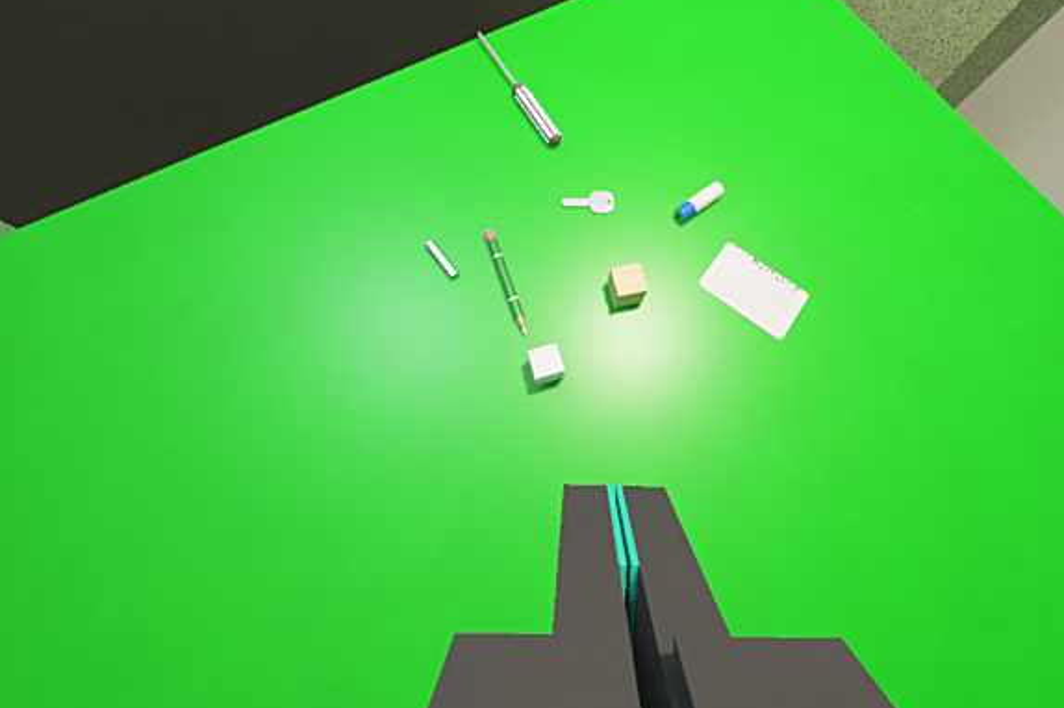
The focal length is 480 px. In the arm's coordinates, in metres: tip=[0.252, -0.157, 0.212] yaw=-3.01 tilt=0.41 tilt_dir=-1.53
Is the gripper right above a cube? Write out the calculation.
Cube: pixel (545, 364)
Going straight down, the gripper lands at: (569, 505)
Error right in the image ~ -0.024 m
Error up in the image ~ 0.102 m
Image right, in the arm's axes = (cos(yaw), sin(yaw)) = (cos(-3.01), sin(-3.01)) = (-0.991, -0.131)
Image up, in the arm's axes = (-sin(yaw), cos(yaw)) = (0.131, -0.991)
Move = error right * image right + error up * image up = -0.024 * (-0.991, -0.131) + 0.102 * (0.131, -0.991) = (0.037, -0.098) m
Goal = tip + move = (0.252, -0.157) + (0.037, -0.098) = (0.289, -0.255) m
Distance to move = sqrt(0.037**2 + (-0.098)**2) = 0.105 m
Lined up (within 0.02 m)? 0.105 >= 0.02, so no
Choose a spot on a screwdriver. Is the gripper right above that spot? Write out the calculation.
Screwdriver: pixel (531, 106)
Going straight down, the gripper lands at: (569, 505)
Error right in the image ~ -0.053 m
Error up in the image ~ 0.355 m
Image right, in the arm's axes = (cos(yaw), sin(yaw)) = (cos(-3.01), sin(-3.01)) = (-0.991, -0.131)
Image up, in the arm's axes = (-sin(yaw), cos(yaw)) = (0.131, -0.991)
Move = error right * image right + error up * image up = -0.053 * (-0.991, -0.131) + 0.355 * (0.131, -0.991) = (0.099, -0.345) m
Goal = tip + move = (0.252, -0.157) + (0.099, -0.345) = (0.351, -0.502) m
Distance to move = sqrt(0.099**2 + (-0.345)**2) = 0.359 m
Lined up (within 0.02 m)? 0.359 >= 0.02, so no
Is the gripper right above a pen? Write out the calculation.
Pen: pixel (505, 278)
Going straight down, the gripper lands at: (569, 505)
Error right in the image ~ -0.062 m
Error up in the image ~ 0.178 m
Image right, in the arm's axes = (cos(yaw), sin(yaw)) = (cos(-3.01), sin(-3.01)) = (-0.991, -0.131)
Image up, in the arm's axes = (-sin(yaw), cos(yaw)) = (0.131, -0.991)
Move = error right * image right + error up * image up = -0.062 * (-0.991, -0.131) + 0.178 * (0.131, -0.991) = (0.085, -0.168) m
Goal = tip + move = (0.252, -0.157) + (0.085, -0.168) = (0.337, -0.325) m
Distance to move = sqrt(0.085**2 + (-0.168)**2) = 0.188 m
Lined up (within 0.02 m)? 0.188 >= 0.02, so no
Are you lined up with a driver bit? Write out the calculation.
Driver bit: pixel (442, 260)
Going straight down, the gripper lands at: (569, 505)
Error right in the image ~ -0.116 m
Error up in the image ~ 0.191 m
Image right, in the arm's axes = (cos(yaw), sin(yaw)) = (cos(-3.01), sin(-3.01)) = (-0.991, -0.131)
Image up, in the arm's axes = (-sin(yaw), cos(yaw)) = (0.131, -0.991)
Move = error right * image right + error up * image up = -0.116 * (-0.991, -0.131) + 0.191 * (0.131, -0.991) = (0.140, -0.174) m
Goal = tip + move = (0.252, -0.157) + (0.140, -0.174) = (0.392, -0.331) m
Distance to move = sqrt(0.140**2 + (-0.174)**2) = 0.223 m
Lined up (within 0.02 m)? 0.223 >= 0.02, so no
